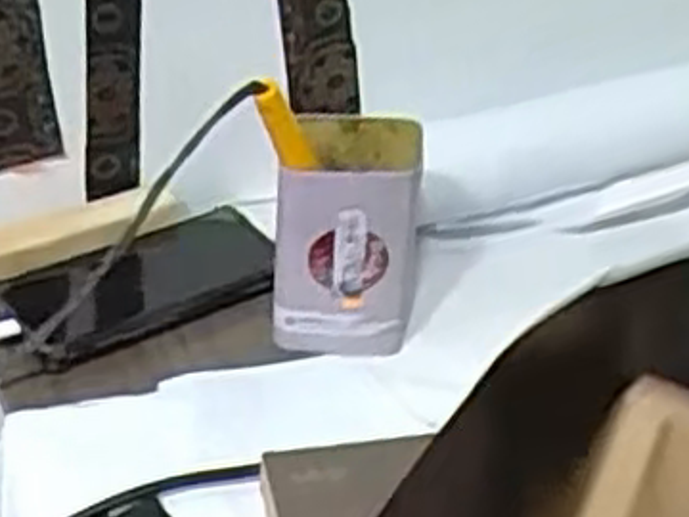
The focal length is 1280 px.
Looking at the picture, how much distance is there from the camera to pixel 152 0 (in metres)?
0.727

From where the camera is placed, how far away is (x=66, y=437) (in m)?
0.659

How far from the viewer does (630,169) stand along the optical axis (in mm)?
842

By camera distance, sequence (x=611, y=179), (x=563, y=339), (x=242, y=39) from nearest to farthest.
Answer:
(x=563, y=339) < (x=242, y=39) < (x=611, y=179)

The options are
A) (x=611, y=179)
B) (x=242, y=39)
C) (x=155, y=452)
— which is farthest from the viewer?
(x=611, y=179)

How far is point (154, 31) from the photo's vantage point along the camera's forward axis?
0.736m

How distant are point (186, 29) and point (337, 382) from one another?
21.9 cm

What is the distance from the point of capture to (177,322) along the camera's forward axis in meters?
0.714

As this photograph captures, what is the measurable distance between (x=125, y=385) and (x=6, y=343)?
0.074 meters

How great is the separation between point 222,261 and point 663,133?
0.975ft

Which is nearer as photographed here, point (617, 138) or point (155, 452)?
point (155, 452)

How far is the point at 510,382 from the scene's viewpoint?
353 millimetres

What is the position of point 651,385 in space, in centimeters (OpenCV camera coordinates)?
(9.8, 4.2, 42.7)

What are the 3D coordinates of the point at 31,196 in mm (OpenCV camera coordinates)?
(-188, -38, 759)

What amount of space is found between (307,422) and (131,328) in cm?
11.0

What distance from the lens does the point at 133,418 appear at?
2.179 ft

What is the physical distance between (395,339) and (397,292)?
0.032 meters

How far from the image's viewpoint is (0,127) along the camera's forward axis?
0.738 meters

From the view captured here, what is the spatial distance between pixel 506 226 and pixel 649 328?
42.4 centimetres

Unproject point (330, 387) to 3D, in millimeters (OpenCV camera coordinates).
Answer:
(-8, 70, 696)

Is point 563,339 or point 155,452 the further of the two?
point 155,452

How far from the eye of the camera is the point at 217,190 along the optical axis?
0.809 metres
